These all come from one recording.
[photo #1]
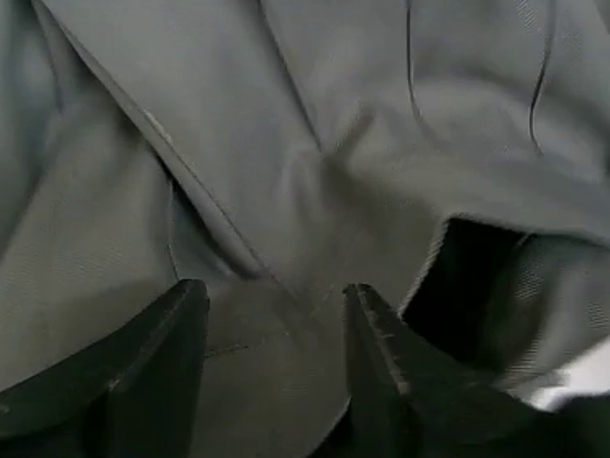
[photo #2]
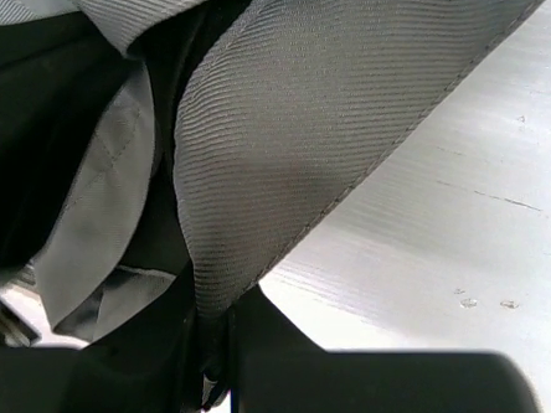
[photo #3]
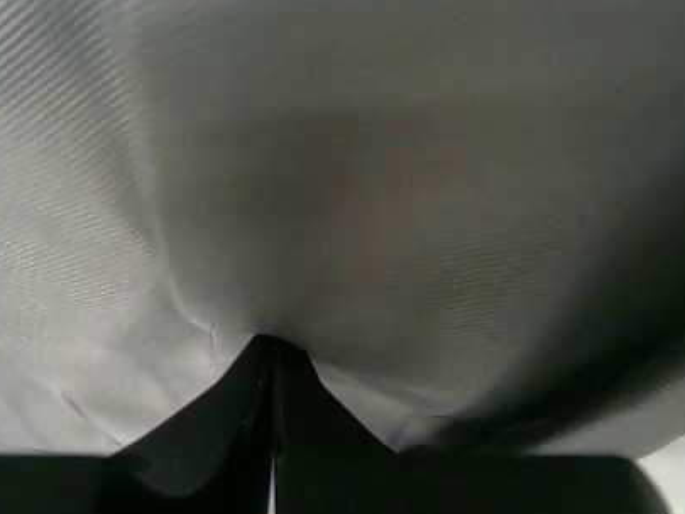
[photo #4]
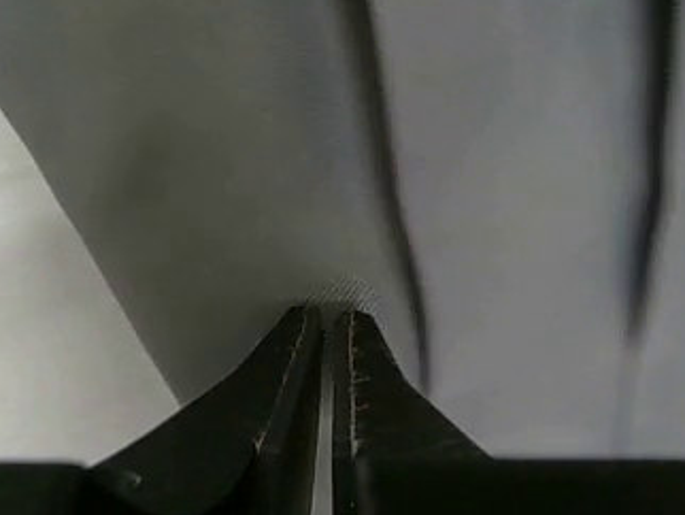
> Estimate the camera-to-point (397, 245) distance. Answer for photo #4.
15 cm.
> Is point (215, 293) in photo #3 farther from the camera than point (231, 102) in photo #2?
Yes.
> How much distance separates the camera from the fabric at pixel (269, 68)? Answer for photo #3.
9 cm.
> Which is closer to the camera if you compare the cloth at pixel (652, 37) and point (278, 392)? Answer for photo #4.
Point (278, 392).
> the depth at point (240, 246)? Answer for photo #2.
10 cm.
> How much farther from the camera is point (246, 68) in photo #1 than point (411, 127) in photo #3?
12 cm.
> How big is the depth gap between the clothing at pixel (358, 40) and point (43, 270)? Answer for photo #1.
4 cm.
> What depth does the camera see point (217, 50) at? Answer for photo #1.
20 cm.
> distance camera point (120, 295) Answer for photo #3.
14 cm.
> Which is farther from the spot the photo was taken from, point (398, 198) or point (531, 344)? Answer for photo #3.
Point (531, 344).
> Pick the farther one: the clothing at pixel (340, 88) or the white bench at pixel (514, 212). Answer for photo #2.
The white bench.
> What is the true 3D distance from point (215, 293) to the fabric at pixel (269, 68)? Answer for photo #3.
6 cm.
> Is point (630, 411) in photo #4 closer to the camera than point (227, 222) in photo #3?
No.
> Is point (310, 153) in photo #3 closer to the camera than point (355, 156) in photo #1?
Yes.
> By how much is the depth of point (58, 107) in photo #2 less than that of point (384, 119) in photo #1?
11 cm.
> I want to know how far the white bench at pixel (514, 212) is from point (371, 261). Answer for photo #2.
6 cm.
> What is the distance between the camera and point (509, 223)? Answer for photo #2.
19 cm.
